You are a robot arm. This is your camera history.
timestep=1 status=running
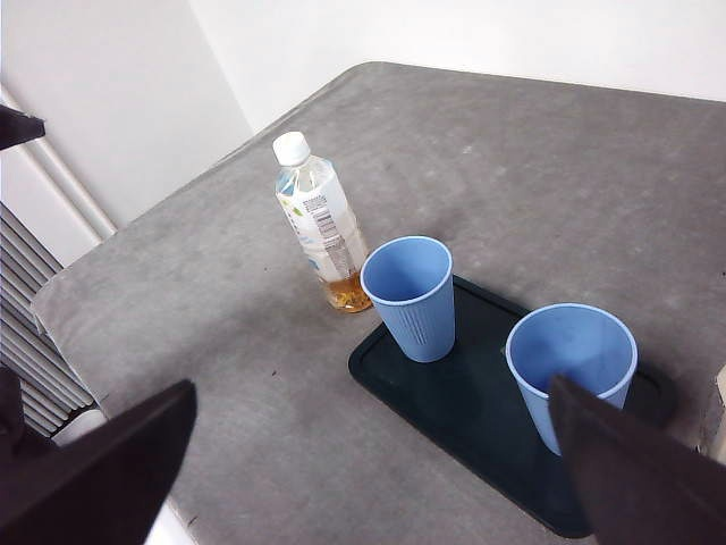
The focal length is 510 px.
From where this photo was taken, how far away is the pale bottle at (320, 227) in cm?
About 48.6 centimetres
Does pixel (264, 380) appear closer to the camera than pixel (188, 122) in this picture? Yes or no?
Yes
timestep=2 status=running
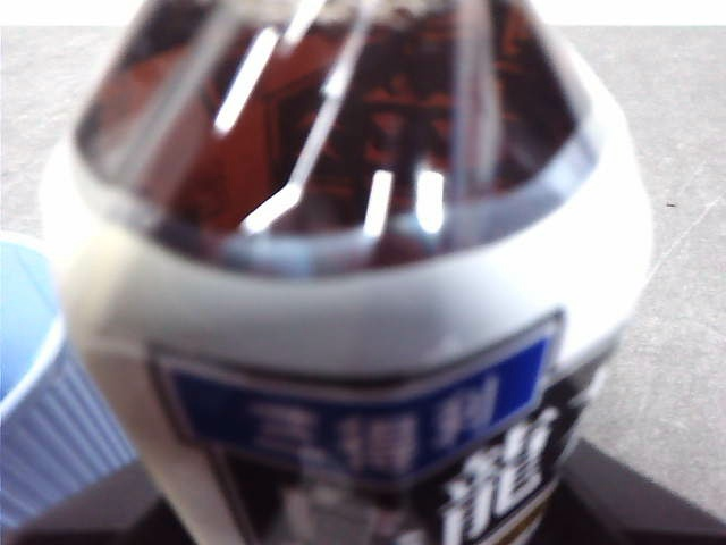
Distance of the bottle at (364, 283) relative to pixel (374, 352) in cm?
About 2.1 centimetres
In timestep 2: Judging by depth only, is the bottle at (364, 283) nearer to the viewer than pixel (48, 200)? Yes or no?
Yes
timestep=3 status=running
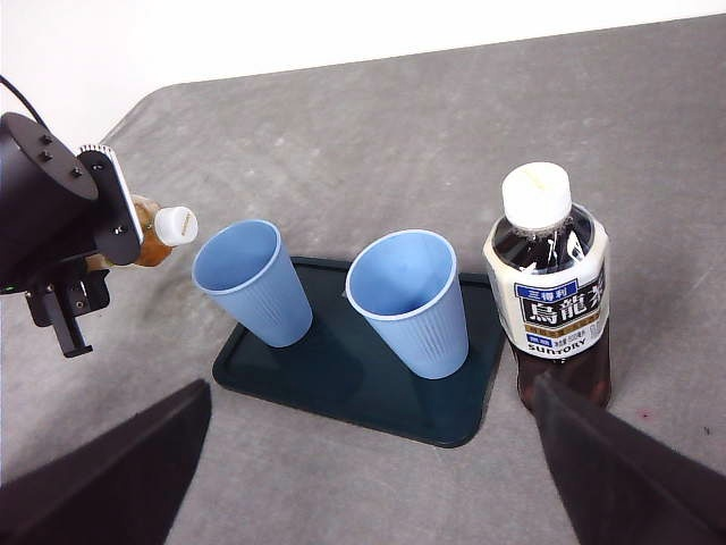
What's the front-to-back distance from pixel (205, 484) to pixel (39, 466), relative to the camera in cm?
About 6.8 centimetres
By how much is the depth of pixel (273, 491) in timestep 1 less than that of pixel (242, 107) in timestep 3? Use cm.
39.2 centimetres
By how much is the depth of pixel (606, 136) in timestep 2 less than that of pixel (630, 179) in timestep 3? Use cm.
11.2 centimetres
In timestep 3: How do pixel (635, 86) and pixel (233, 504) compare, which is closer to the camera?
Pixel (233, 504)
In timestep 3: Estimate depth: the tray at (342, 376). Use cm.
About 44.9 centimetres
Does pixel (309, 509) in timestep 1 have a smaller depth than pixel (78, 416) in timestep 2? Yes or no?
No
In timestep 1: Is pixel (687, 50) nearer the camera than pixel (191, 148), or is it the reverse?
Pixel (687, 50)
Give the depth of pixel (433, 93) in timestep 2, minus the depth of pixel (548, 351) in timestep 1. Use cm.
-15.9 centimetres
